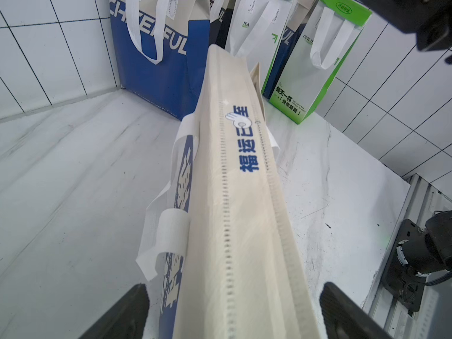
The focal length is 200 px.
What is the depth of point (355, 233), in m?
0.435
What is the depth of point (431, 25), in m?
0.118
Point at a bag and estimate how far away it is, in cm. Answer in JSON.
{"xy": [337, 20], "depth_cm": 44.0}
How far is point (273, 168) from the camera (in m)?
0.105
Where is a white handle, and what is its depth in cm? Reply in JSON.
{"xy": [130, 14], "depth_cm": 38.5}
